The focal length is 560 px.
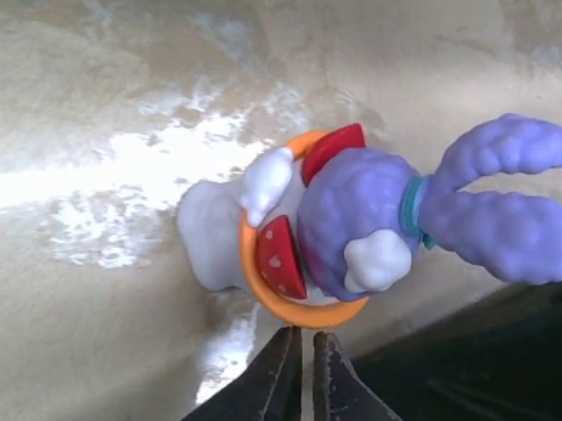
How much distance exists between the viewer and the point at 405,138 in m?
0.219

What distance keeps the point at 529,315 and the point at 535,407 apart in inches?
1.04

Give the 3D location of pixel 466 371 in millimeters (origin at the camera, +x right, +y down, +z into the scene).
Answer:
(49, 42, 140)

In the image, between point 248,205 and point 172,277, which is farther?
point 172,277

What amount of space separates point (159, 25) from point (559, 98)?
0.192m

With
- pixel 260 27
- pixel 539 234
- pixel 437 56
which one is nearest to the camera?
pixel 539 234

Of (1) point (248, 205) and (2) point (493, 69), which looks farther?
(2) point (493, 69)

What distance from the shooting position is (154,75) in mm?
179

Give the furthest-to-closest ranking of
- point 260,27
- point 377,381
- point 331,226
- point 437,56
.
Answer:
1. point 437,56
2. point 260,27
3. point 377,381
4. point 331,226

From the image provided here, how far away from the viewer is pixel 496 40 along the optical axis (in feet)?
0.815

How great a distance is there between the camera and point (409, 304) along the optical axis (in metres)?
0.211

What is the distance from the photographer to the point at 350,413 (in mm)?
88

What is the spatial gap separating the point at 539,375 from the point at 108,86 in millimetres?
145

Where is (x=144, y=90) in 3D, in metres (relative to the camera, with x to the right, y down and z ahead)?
(-0.041, -0.036, 0.177)

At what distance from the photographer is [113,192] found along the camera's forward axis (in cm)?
17.0

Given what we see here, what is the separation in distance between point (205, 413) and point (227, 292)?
9.0 centimetres

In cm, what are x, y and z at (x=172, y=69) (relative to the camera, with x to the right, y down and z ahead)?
(-3.3, -4.4, 18.2)

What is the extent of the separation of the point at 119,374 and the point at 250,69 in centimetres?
10.6

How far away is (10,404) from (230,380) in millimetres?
61

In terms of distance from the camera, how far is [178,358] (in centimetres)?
17.1

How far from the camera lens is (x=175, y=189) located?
0.583 feet

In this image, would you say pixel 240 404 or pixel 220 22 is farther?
pixel 220 22

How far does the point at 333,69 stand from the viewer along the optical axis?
20.8 cm
